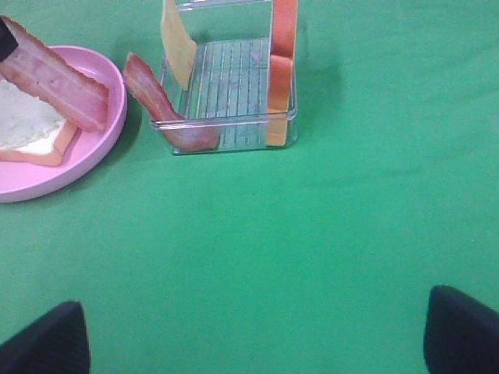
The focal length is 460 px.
> What left-right shift would put the TCP in line with the bacon strip at (40, 73)?
1) left: 170 mm
2) right: 170 mm
1) left: 170 mm
> What left-right shift would put the TCP in line with the bread slice at (3, 124)?
1) left: 226 mm
2) right: 226 mm
1) left: 226 mm
> What forward distance along the gripper's axis separates the fingertips from the bread slice at (3, 124)?
1) 237 mm
2) 349 mm
2) 349 mm
> Along the gripper's pointing direction, how far is the fingertip plane from the bacon strip at (40, 73)?
1) 1259 mm
2) 631 mm
3) 158 mm
4) 316 mm
4) 316 mm
